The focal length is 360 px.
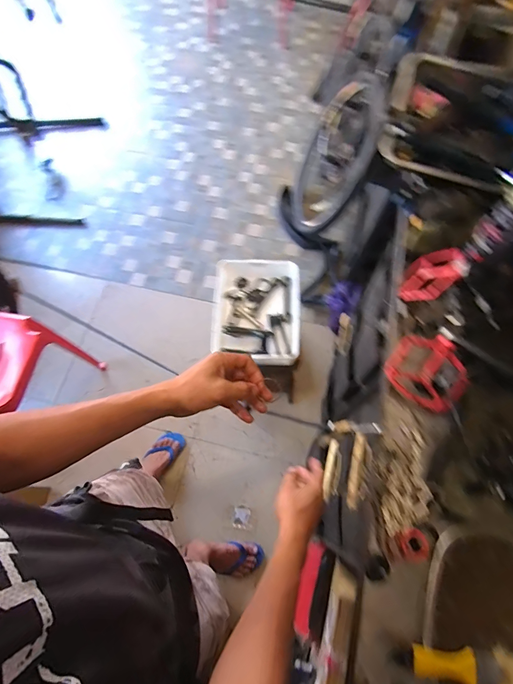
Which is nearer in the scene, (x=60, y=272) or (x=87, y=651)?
(x=87, y=651)

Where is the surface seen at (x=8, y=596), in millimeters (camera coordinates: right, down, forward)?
(-151, 155, 217)

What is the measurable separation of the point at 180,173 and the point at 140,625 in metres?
2.014

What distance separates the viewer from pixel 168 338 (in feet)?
5.523

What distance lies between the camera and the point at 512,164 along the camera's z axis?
0.674 metres

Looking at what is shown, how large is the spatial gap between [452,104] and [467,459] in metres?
0.692

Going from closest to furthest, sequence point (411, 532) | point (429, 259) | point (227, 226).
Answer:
point (411, 532) < point (429, 259) < point (227, 226)

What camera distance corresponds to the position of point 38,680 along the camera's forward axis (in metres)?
0.214

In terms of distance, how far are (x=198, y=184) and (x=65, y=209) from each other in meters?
0.699

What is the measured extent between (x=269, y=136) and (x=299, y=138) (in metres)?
0.174

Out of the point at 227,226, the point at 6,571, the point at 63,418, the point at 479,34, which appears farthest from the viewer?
the point at 227,226

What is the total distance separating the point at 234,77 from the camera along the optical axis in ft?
7.356

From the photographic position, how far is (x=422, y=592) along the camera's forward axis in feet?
1.601

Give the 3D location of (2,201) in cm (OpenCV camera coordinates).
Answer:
(-124.5, -68.7, 177.1)

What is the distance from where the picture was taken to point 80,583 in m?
0.284

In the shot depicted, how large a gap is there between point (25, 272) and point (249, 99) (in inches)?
65.26

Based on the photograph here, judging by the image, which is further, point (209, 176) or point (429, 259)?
point (209, 176)

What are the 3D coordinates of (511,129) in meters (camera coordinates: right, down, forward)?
(0.476, -0.397, 0.674)

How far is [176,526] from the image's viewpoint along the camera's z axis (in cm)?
128.0

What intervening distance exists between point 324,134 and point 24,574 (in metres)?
2.152

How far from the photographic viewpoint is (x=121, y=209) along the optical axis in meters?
1.839

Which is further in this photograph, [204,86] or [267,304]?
[204,86]

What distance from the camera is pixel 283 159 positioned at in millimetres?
2009
